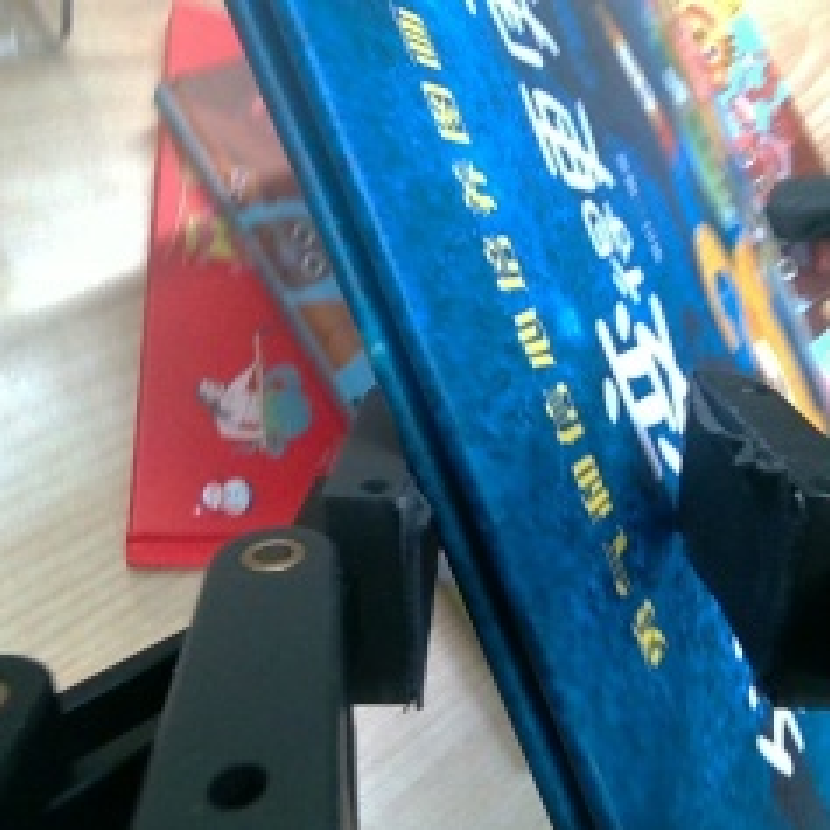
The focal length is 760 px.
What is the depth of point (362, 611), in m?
0.08
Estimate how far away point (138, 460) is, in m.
0.21
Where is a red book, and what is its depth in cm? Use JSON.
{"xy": [239, 415], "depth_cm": 22.6}
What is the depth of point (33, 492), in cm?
20.8
